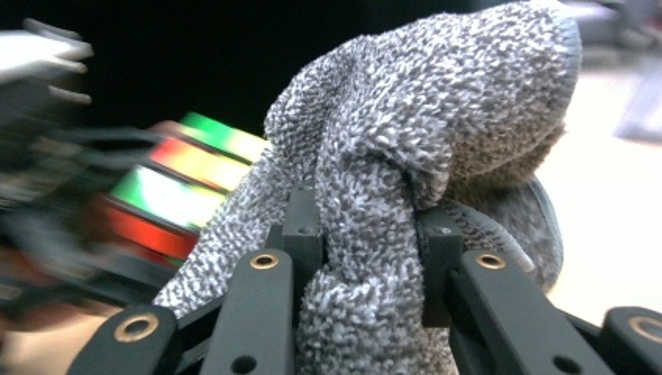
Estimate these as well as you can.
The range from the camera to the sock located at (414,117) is seven centimetres.
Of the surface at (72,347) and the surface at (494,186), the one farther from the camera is the surface at (72,347).
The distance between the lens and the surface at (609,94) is two hundred five centimetres.
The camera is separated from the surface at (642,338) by five centimetres.
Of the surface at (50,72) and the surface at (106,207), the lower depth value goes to the surface at (50,72).
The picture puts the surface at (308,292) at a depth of seven centimetres.
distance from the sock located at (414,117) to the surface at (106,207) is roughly nineteen centimetres
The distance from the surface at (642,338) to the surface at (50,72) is twenty-one centimetres.
